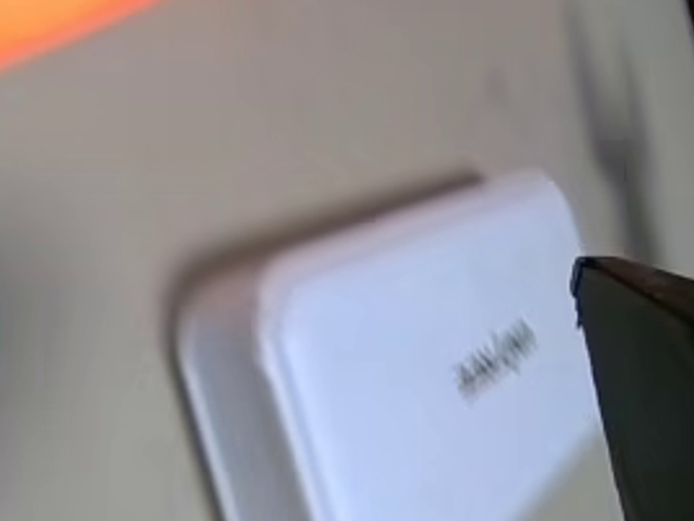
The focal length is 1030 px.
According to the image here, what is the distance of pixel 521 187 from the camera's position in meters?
0.34

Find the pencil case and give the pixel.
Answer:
[418,400]

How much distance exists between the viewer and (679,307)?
103 millimetres

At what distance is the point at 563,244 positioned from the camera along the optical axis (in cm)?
35.7

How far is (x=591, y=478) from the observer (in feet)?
1.43
